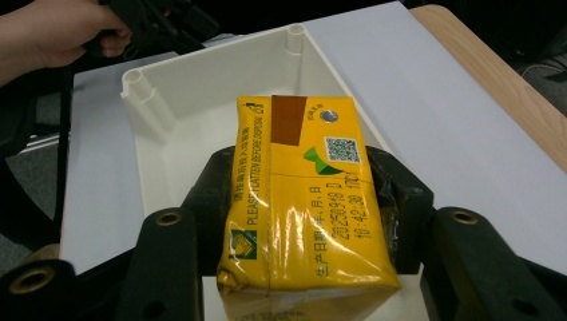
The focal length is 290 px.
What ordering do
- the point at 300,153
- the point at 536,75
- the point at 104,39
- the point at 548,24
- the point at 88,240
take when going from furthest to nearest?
the point at 536,75 → the point at 548,24 → the point at 104,39 → the point at 88,240 → the point at 300,153

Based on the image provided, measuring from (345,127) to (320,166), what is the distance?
18 millimetres

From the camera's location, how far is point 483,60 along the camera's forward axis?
1.332 ft

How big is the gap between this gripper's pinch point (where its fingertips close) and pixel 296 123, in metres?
0.027

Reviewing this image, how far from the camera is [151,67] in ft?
0.935

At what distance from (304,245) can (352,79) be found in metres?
0.338

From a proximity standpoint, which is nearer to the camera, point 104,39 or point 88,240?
point 88,240

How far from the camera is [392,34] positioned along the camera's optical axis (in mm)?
416

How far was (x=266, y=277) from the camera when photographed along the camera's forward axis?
0.223 ft

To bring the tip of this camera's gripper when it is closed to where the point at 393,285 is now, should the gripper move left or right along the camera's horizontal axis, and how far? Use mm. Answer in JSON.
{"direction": "right", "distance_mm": 18}

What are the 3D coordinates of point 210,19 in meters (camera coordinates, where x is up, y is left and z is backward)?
(0.180, 0.092, -0.370)

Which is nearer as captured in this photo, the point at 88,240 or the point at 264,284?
the point at 264,284

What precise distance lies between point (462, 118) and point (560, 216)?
13.0cm

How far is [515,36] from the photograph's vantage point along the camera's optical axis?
4.118ft

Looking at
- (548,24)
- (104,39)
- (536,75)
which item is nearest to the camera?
(104,39)

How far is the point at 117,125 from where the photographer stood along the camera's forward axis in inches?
13.96

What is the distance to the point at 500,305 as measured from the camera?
48mm

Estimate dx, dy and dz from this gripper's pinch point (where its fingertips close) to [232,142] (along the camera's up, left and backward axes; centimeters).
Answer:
(2.7, 6.7, -21.9)

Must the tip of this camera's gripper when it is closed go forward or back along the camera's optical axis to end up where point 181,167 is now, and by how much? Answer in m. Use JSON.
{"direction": "forward", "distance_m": 0.204}

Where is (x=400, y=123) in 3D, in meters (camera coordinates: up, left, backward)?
(0.042, -0.135, -0.334)

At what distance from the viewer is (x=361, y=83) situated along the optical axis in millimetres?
370

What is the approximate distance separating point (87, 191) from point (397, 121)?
1.157 feet

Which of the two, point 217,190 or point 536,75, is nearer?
point 217,190

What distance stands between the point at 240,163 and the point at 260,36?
24.9cm

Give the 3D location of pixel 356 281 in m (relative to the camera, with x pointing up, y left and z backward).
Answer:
(-0.029, -0.017, -0.068)

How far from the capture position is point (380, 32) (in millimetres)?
419
